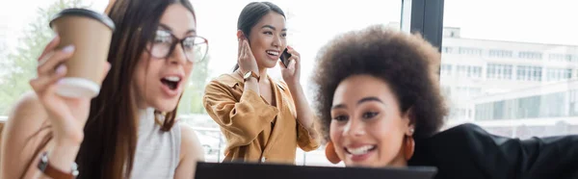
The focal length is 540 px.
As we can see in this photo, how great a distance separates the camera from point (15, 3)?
2531 mm

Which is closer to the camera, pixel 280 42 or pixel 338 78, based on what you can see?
pixel 338 78

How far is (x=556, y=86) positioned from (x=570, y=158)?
1.30 metres

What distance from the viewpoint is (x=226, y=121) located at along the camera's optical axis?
59.1 inches

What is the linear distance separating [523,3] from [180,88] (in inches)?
65.6

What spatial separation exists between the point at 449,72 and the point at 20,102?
157cm

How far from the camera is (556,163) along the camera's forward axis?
947mm

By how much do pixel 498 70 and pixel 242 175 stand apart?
1.79 m

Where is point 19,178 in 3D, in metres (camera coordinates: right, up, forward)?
(-0.40, -0.13, 0.81)

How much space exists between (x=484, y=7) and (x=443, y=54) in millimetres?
264

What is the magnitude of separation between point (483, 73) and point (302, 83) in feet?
2.78

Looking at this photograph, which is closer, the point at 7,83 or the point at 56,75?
the point at 56,75

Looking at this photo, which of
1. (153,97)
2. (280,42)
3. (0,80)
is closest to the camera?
(153,97)

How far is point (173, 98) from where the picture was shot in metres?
0.84

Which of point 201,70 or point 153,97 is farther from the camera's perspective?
point 201,70

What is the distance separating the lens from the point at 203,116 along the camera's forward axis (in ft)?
7.68

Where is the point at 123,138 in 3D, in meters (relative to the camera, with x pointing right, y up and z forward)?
(-0.26, -0.08, 0.87)

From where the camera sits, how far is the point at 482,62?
2.19 meters

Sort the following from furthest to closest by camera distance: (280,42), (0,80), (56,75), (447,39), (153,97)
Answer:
(0,80)
(447,39)
(280,42)
(153,97)
(56,75)

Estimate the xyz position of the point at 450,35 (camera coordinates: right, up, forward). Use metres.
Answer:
(0.60, 0.20, 2.02)

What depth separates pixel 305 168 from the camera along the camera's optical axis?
666 mm

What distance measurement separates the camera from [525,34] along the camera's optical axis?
6.87ft

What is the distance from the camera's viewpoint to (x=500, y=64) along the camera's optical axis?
2189 millimetres
